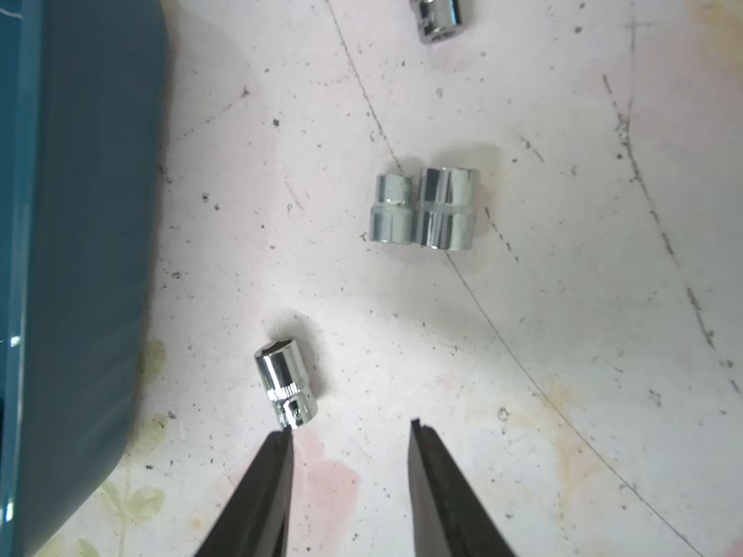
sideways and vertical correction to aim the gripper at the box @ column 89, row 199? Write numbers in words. eight centimetres left, then five centimetres up
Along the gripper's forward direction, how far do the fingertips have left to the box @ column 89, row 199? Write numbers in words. four centimetres
